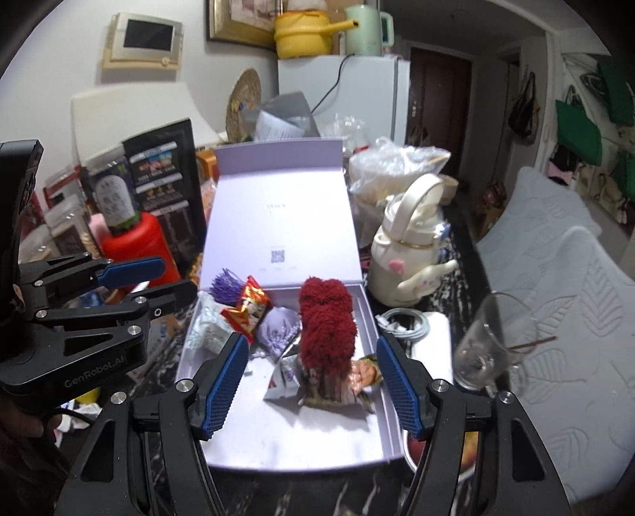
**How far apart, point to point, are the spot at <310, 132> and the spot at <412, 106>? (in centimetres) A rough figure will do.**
337 centimetres.

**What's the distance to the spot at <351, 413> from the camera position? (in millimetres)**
240 millimetres.

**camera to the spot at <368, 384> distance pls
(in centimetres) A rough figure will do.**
22 centimetres.

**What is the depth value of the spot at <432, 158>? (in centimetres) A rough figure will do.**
35 centimetres.

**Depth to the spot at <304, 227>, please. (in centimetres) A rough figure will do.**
35 centimetres.

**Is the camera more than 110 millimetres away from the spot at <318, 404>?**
Yep.

